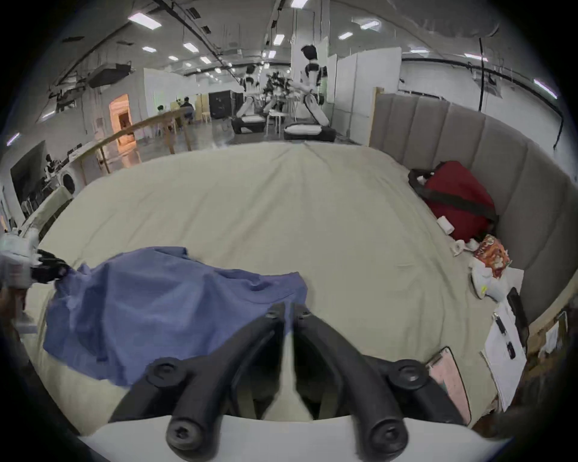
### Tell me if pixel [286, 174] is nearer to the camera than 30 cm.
No

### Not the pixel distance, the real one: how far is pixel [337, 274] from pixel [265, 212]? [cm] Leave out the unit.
18.7

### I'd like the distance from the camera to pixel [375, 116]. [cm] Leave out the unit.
72.7

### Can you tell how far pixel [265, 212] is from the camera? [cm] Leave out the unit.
34.2

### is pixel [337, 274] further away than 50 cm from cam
No

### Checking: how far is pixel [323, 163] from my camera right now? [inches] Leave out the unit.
22.5

